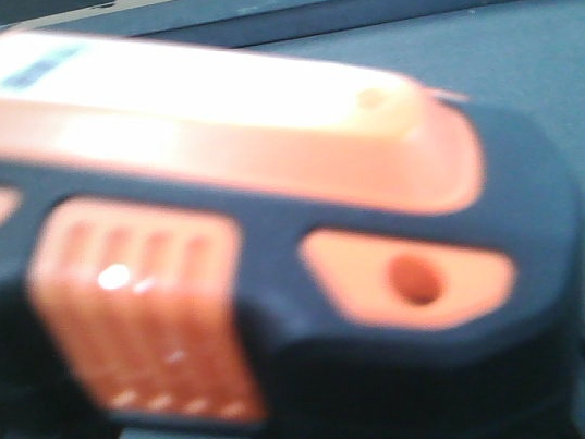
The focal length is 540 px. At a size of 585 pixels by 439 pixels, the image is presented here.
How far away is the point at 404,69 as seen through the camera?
21.61 inches

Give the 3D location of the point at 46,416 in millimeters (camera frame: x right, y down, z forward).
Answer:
(-29, 23, 67)

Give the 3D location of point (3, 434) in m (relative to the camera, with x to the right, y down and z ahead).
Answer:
(-0.036, 0.027, 0.070)

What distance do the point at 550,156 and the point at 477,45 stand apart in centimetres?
54.4

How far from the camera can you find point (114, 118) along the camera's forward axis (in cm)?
6.5

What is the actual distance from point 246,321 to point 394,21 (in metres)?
0.695

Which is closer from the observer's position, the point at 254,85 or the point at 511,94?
the point at 254,85

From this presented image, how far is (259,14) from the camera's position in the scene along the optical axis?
724 mm

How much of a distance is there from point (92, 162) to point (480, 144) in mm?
46

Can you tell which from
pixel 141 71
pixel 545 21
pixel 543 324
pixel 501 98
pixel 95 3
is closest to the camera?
pixel 543 324

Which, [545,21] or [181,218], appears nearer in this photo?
[181,218]

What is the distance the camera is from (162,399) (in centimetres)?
6.4

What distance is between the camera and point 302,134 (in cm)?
6.3

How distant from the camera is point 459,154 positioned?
0.210ft

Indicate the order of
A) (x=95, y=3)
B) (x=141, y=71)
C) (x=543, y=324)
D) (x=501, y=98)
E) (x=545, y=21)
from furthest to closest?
(x=95, y=3)
(x=545, y=21)
(x=501, y=98)
(x=141, y=71)
(x=543, y=324)

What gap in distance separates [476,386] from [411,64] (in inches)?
21.37

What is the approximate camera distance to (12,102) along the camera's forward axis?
66 mm

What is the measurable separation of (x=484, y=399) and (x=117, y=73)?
0.195 ft

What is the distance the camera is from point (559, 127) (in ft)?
1.269

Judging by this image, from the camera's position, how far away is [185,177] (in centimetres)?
6.0

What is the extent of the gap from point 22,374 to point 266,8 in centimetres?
71.8

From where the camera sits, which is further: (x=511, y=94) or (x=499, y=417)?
(x=511, y=94)

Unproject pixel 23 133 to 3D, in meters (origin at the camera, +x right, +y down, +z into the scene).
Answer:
(-0.031, -0.010, 0.063)
